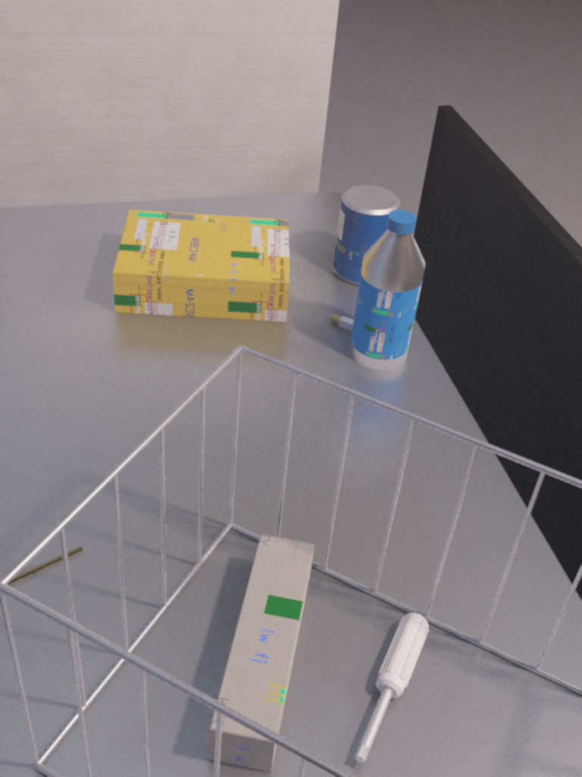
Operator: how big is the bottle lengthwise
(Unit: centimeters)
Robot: 18.7 cm
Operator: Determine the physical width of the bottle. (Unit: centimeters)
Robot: 6.7 cm
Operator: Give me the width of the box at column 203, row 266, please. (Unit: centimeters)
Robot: 20.7 cm
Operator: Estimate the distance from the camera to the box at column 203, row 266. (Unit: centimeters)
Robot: 106.2 cm
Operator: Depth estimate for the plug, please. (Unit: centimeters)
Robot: 108.3 cm
